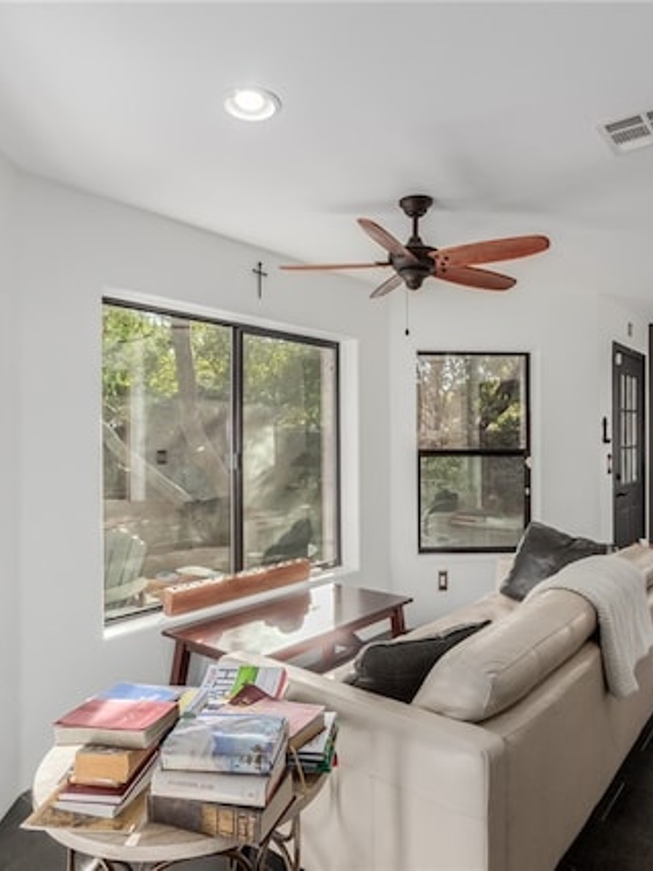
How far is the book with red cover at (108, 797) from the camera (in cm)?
126.8
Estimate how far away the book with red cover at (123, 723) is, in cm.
139.0
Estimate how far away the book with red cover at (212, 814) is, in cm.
124.4
